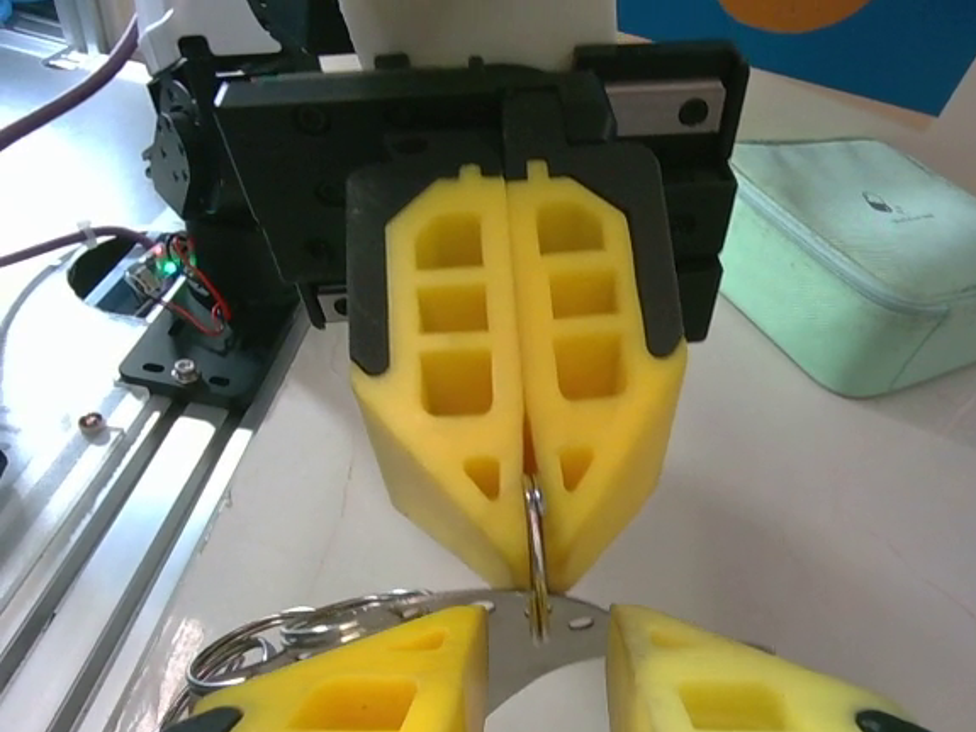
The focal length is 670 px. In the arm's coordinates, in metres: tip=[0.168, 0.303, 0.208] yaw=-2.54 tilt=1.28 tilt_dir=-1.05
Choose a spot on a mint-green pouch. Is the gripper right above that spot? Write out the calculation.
Mint-green pouch: at (880, 274)
Where the gripper would land: (549, 639)
Error right in the picture ~ 0.255 m
Error up in the picture ~ 0.334 m
Picture right, in the arm's axes = (cos(yaw), sin(yaw)) = (cos(-2.54), sin(-2.54)) = (-0.824, -0.566)
Picture up, in the arm's axes = (-sin(yaw), cos(yaw)) = (0.566, -0.824)
Move = error right * picture right + error up * picture up = 0.255 * (-0.824, -0.566) + 0.334 * (0.566, -0.824) = (-0.021, -0.420) m
New position = tip + move = (0.168, 0.303) + (-0.021, -0.420) = (0.147, -0.117) m
Length of the move = sqrt((-0.021)**2 + (-0.420)**2) = 0.421 m
Lined up (within 0.02 m)? 0.421 >= 0.02, so no
